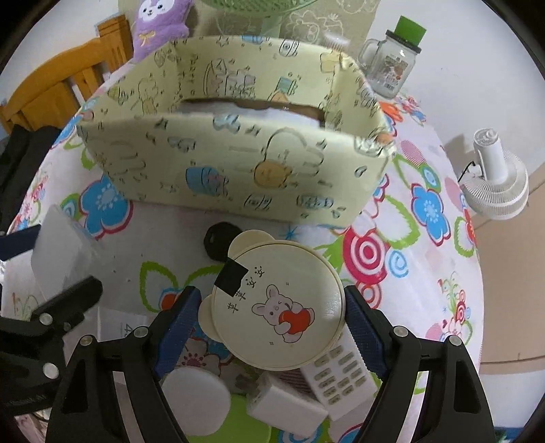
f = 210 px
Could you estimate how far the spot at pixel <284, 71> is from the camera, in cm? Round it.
17 cm
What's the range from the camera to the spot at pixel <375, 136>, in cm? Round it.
10 cm
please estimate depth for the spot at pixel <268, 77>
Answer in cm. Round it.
18 cm
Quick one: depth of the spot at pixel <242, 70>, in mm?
168 mm
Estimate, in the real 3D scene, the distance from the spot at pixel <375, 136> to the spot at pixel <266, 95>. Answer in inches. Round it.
6 in
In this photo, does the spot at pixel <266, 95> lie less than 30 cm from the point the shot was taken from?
Yep
